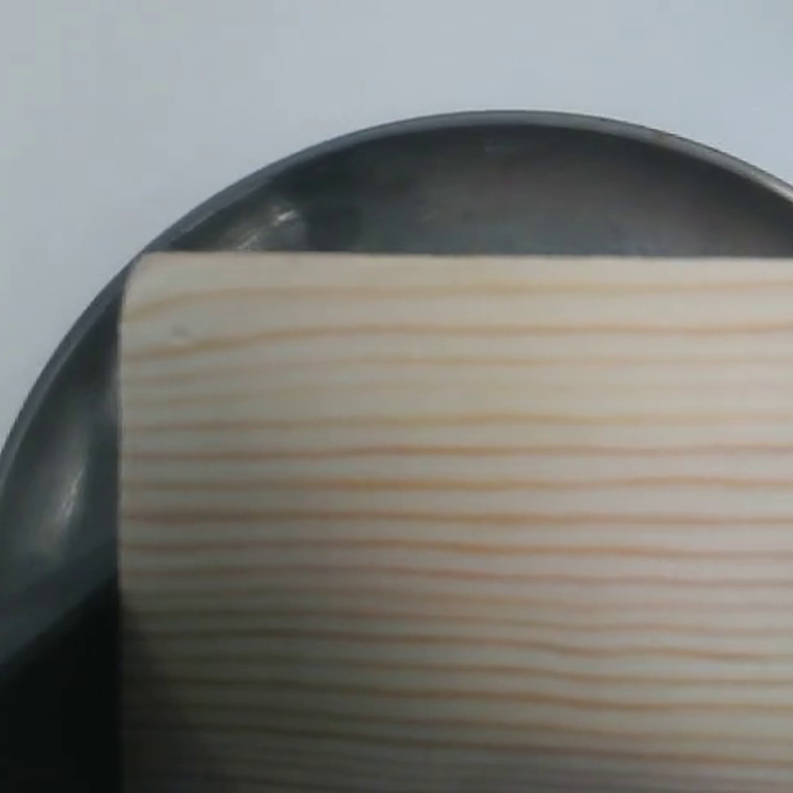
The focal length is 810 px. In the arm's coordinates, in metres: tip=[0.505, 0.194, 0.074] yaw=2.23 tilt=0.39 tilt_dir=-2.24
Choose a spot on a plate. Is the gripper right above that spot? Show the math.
Plate: pixel (478, 172)
Spot straight below the gripper: (520, 592)
Offset right in the image ~ -0.018 m
Offset up in the image ~ 0.083 m
Image right, in the arm's axes = (cos(yaw), sin(yaw)) = (cos(2.23), sin(2.23)) = (-0.612, 0.790)
Image up, in the arm's axes = (-sin(yaw), cos(yaw)) = (-0.790, -0.612)
Move = offset right * image right + offset up * image up = -0.018 * (-0.612, 0.790) + 0.083 * (-0.790, -0.612) = (-0.055, -0.065) m
Goal = tip + move = (0.505, 0.194) + (-0.055, -0.065) = (0.450, 0.129) m
Distance to move = sqrt((-0.055)**2 + (-0.065)**2) = 0.085 m
Lined up (within 0.02 m)? 0.085 >= 0.02, so no
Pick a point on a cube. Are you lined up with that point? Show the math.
Cube: pixel (519, 514)
Spot straight below the gripper: (520, 592)
Offset right in the image ~ 0.003 m
Offset up in the image ~ 0.018 m
Image right, in the arm's axes = (cos(yaw), sin(yaw)) = (cos(2.23), sin(2.23)) = (-0.612, 0.790)
Image up, in the arm's axes = (-sin(yaw), cos(yaw)) = (-0.790, -0.612)
Move = offset right * image right + offset up * image up = 0.003 * (-0.612, 0.790) + 0.018 * (-0.790, -0.612) = (-0.016, -0.009) m
Goal = tip + move = (0.505, 0.194) + (-0.016, -0.009) = (0.489, 0.185) m
Distance to move = sqrt((-0.016)**2 + (-0.009)**2) = 0.018 m
Lined up (within 0.02 m)? 0.018 < 0.02, so yes
